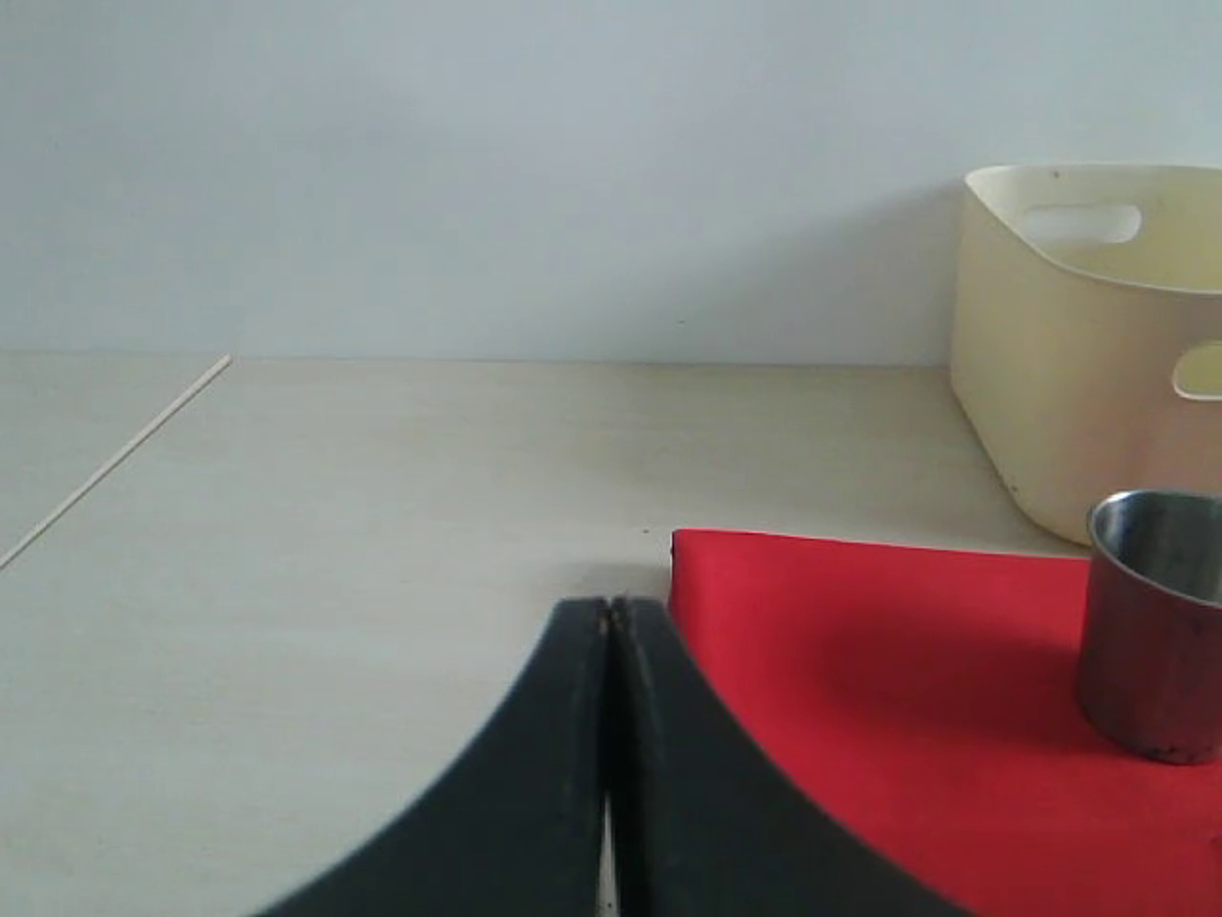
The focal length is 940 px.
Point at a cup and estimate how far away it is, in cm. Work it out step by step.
Location: (1156, 619)
Edge pixels: (1149, 490), (1149, 757)
Span in the image = 757 - 490 = 267 px
Real span: about 10.3 cm
Distance = focal length * real span / span in the image = 940 * 10.3 / 267 = 36.3 cm
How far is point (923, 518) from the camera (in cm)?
51.5
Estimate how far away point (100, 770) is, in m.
0.374
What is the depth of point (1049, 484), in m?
0.491
